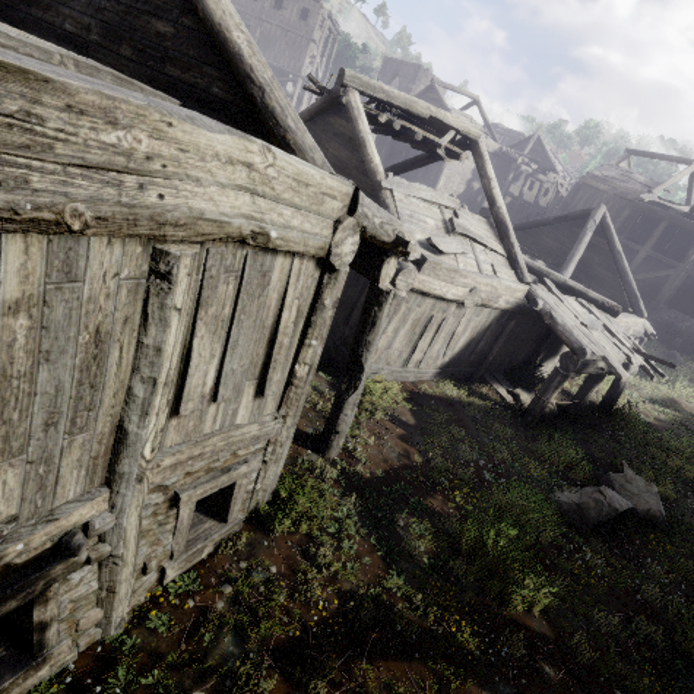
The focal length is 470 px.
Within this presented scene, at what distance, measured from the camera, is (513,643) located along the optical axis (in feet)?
21.5

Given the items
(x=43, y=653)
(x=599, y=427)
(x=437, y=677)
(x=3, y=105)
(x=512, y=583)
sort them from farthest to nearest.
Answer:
(x=599, y=427), (x=512, y=583), (x=437, y=677), (x=43, y=653), (x=3, y=105)

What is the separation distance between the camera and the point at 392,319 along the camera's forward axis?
1062 cm

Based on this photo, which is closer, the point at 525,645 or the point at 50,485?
the point at 50,485

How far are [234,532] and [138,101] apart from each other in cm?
557

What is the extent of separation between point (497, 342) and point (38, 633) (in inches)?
489

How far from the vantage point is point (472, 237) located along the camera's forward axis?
12201mm

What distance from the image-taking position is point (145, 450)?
4017 millimetres

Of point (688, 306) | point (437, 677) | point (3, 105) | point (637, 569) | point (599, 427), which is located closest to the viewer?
point (3, 105)

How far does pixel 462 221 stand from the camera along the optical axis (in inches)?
478

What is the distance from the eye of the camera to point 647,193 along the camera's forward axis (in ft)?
98.6

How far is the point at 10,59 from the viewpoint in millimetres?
2154

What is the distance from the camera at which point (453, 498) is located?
29.4 feet

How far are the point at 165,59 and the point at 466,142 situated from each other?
36.7 feet

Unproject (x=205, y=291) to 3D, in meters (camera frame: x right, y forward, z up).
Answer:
(-1.16, 3.85, 0.46)

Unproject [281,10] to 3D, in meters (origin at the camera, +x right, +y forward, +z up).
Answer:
(-5.44, 38.32, 27.83)

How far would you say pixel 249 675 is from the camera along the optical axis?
16.7 feet

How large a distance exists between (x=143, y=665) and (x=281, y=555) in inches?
79.9

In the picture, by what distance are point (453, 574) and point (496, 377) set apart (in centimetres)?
831

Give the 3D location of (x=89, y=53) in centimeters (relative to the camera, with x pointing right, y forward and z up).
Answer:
(-355, 645, 407)

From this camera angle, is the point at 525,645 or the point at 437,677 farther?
the point at 525,645

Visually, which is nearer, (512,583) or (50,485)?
(50,485)

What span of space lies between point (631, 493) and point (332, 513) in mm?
7884
